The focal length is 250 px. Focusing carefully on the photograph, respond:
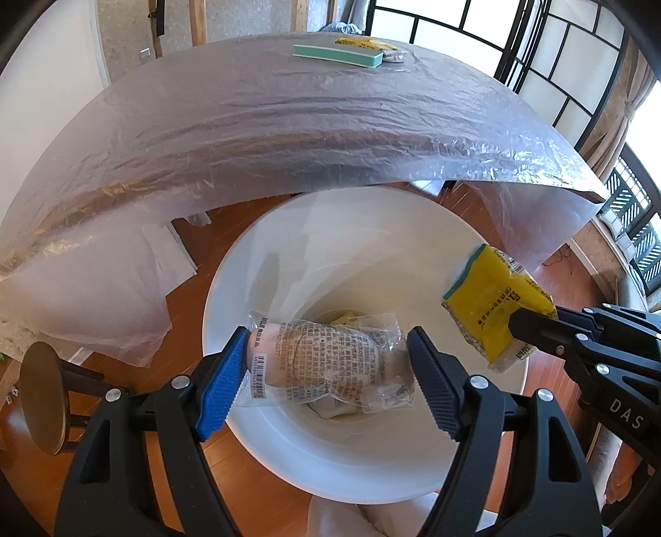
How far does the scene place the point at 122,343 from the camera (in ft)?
1.01

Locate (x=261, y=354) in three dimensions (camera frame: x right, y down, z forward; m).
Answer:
(-0.027, 0.034, 0.097)

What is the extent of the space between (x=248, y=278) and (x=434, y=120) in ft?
0.62

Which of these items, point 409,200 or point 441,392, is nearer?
point 441,392

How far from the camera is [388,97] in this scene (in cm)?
14.4

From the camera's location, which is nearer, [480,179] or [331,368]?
[331,368]

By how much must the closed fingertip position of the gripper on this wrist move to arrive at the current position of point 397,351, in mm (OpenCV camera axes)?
(30, 0, -29)

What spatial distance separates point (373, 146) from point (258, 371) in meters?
0.11

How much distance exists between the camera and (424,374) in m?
0.09

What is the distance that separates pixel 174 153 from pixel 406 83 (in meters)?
0.19

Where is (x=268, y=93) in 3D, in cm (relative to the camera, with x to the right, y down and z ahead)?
(-3.9, -11.7, 13.5)

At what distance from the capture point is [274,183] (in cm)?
10.4

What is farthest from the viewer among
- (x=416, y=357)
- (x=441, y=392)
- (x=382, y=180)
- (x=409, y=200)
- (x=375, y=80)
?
(x=409, y=200)

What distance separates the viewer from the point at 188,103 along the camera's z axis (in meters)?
0.13

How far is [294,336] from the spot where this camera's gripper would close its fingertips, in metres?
0.03

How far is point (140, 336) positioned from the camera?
1.106 ft

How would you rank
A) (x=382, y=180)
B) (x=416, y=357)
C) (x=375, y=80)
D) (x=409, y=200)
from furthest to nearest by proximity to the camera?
(x=409, y=200), (x=375, y=80), (x=382, y=180), (x=416, y=357)

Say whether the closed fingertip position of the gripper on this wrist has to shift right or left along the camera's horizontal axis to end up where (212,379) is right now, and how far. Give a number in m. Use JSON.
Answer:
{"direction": "left", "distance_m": 0.037}

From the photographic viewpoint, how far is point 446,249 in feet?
0.74

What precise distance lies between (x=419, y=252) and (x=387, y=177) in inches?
5.67

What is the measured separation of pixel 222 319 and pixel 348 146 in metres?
0.15

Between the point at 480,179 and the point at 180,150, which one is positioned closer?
the point at 180,150

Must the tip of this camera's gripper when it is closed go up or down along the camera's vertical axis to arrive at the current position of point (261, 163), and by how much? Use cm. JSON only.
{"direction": "up", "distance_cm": 8.1}

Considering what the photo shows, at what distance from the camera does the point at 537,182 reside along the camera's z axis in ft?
0.42

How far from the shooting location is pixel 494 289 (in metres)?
0.13

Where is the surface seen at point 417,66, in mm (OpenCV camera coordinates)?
(109, -248, 220)
